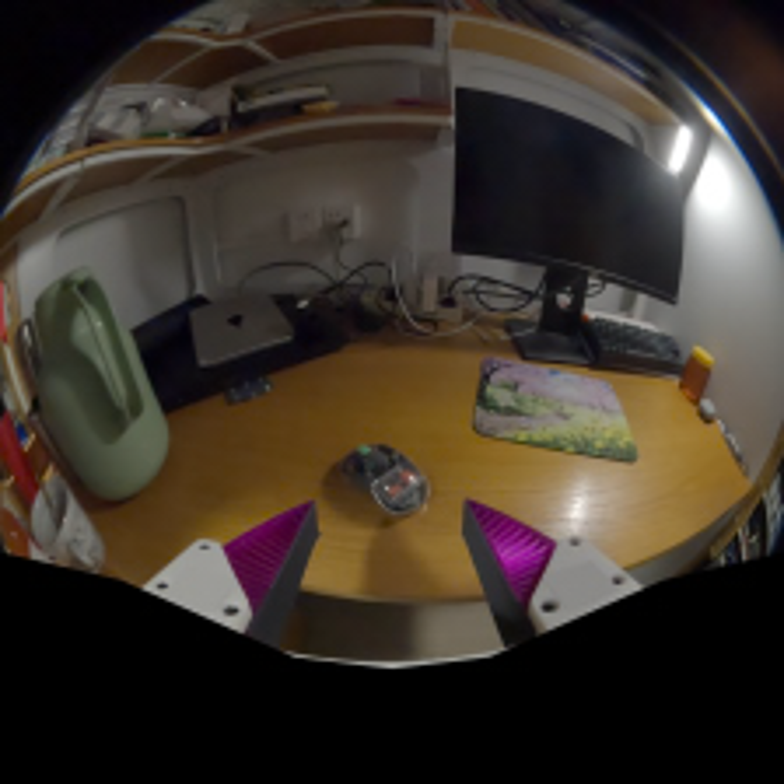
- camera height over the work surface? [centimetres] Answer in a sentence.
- The camera is 26.6 cm above the work surface.
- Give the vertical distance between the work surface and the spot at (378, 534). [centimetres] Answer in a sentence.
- Relative to the work surface, the height of the spot at (378, 534) is 0.0 cm.
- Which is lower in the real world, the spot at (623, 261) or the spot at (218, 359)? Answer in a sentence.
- The one that's lower is the spot at (218, 359).
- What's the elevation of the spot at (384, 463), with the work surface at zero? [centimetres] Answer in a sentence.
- The spot at (384, 463) is 2.7 cm above the work surface.
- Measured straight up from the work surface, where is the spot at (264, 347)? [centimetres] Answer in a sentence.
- Relative to the work surface, the height of the spot at (264, 347) is 4.0 cm.
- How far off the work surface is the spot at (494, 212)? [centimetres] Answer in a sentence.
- Measured up from the work surface, the spot at (494, 212) is at 26.1 cm.
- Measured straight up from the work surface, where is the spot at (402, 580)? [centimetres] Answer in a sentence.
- The spot at (402, 580) is 0.0 cm above the work surface.
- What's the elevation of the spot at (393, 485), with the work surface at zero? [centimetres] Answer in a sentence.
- The spot at (393, 485) is 2.2 cm above the work surface.
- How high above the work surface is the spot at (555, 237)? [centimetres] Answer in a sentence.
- The spot at (555, 237) is 23.9 cm above the work surface.
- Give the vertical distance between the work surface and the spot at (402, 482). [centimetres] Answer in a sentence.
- Measured up from the work surface, the spot at (402, 482) is at 2.3 cm.
